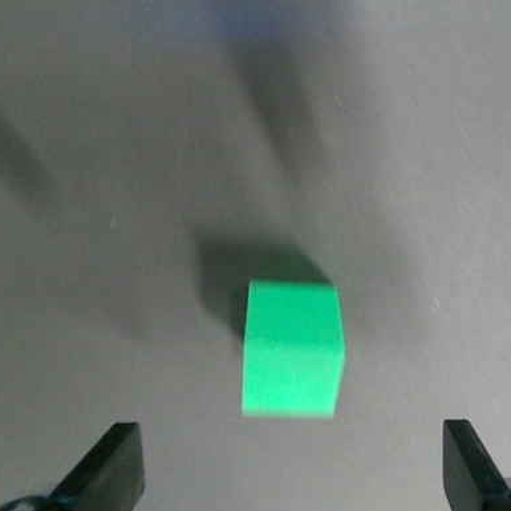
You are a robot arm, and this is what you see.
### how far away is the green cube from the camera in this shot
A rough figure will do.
about 0.18m

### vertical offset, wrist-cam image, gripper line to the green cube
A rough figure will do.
up by 0.03m

